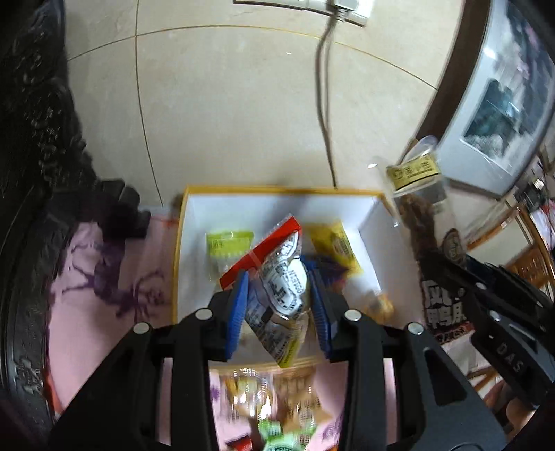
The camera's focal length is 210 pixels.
Which has the larger depth value, the spot at x=206, y=398 or the spot at x=254, y=229?
the spot at x=254, y=229

Is the spot at x=212, y=175 less than 60 centimeters out from the lens? Return a boolean.
true

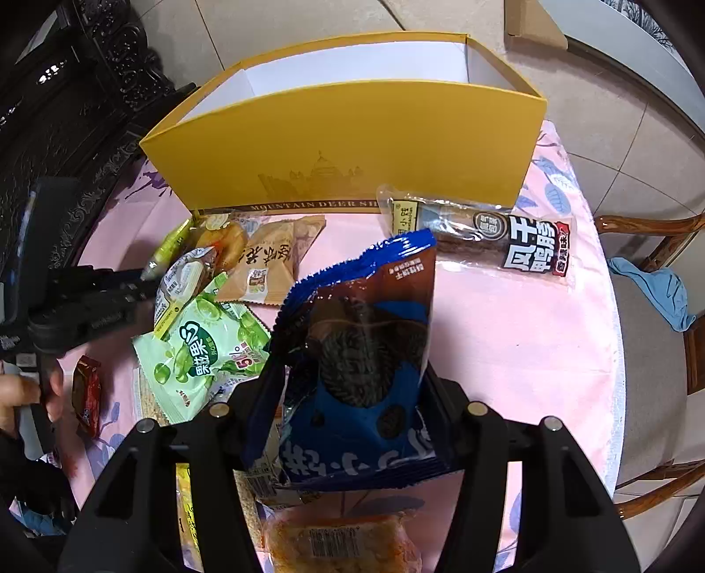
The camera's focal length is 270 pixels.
Which has the larger depth value, the spot at x=547, y=306 or the spot at x=124, y=229?
the spot at x=124, y=229

Is the spot at x=347, y=294 less than 14 centimeters out from the lens? Return a boolean.
true

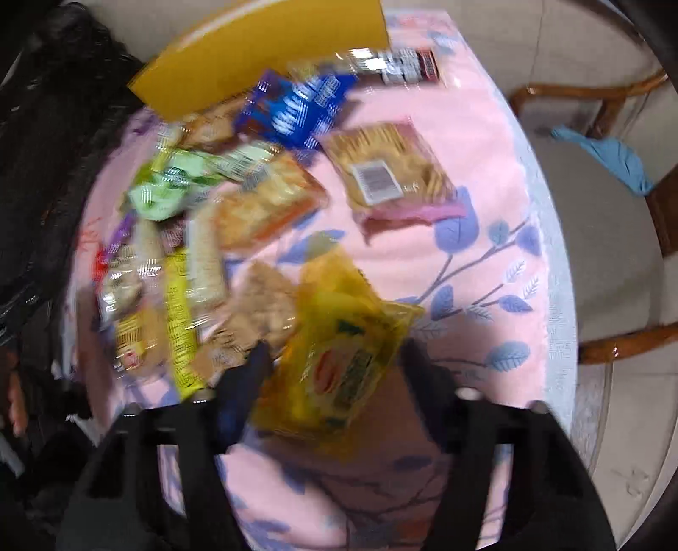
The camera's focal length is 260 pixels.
Which has the larger depth value, the spot at x=288, y=336 or the spot at x=315, y=336?
the spot at x=288, y=336

Is the spot at x=389, y=327 less than 26 centimeters out from the lens? Return a boolean.
true

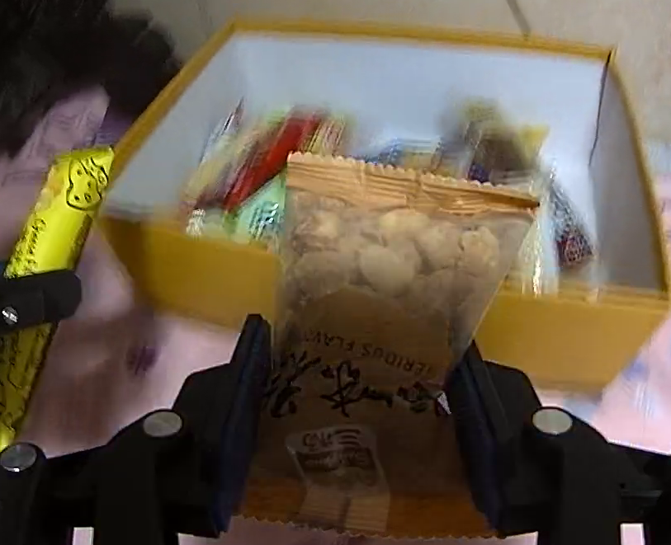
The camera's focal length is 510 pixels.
Which has the larger depth value, the spot at x=530, y=478 or the spot at x=600, y=99?
the spot at x=600, y=99

Is the spot at x=243, y=293 less than 69 centimeters out from the lens? Return a boolean.
true

